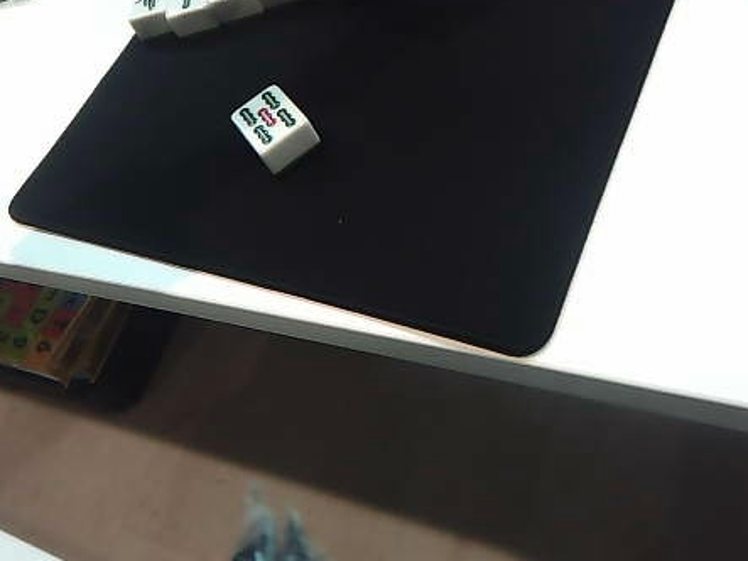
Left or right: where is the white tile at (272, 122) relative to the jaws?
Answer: left
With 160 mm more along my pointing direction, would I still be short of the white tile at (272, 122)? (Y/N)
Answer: Y
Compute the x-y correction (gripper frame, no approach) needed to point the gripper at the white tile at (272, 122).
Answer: 39 mm left, then 84 mm down
